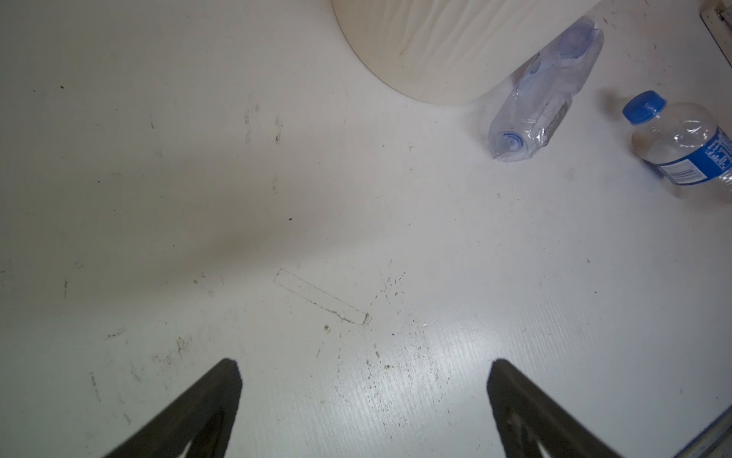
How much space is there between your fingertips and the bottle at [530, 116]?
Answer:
247mm
